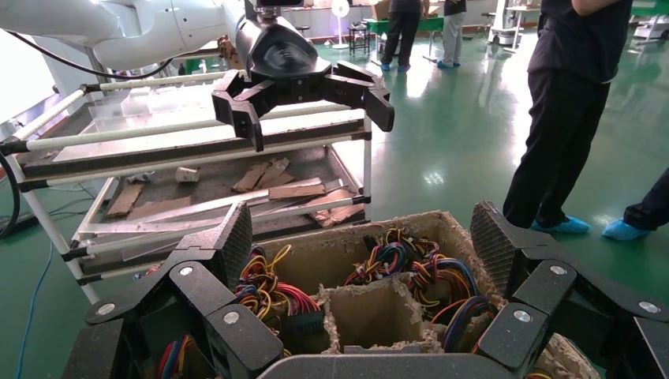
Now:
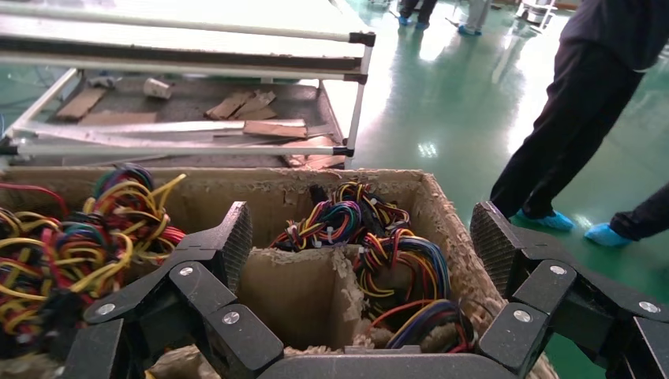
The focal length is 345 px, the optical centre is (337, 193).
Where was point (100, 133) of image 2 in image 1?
[148, 223]
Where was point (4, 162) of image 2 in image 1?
[75, 263]
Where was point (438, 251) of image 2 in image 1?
[465, 265]
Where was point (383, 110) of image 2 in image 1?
[385, 153]
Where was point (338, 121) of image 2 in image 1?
[350, 173]
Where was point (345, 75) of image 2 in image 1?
[352, 135]
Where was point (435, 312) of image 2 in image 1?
[470, 305]
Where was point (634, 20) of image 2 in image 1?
[585, 45]
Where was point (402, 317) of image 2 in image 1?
[450, 314]
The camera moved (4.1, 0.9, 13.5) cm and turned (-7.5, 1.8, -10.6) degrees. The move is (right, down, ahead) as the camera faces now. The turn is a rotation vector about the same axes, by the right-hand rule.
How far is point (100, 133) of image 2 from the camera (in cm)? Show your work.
Same point in image 1: (148, 223)
Lens distortion: small
Without the rotation = (148, 223) rotated by (7.5, -1.8, 10.6) degrees = (135, 141)
Shift in x = 135 - 100 = 35 px
Pixels from centre = 135 - 337 = -202 px
Depth = (focal length * move right - pixels from centre * move ahead) / shift = (345 * 4.1 - (-202) * 13.5) / 35 = (1414.5 - (-2727)) / 35 = 4141.5 / 35 = 118.3 cm
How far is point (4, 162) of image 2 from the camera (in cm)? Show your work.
Same point in image 1: (75, 263)
Lens distortion: small
Without the rotation = (75, 263) rotated by (7.5, -1.8, 10.6) degrees = (55, 168)
Shift in x = 55 - 4 = 51 px
Pixels from centre = 55 - 337 = -282 px
Depth = (focal length * move right - pixels from centre * move ahead) / shift = (345 * 4.1 - (-282) * 13.5) / 51 = (1414.5 - (-3807)) / 51 = 5221.5 / 51 = 102.4 cm
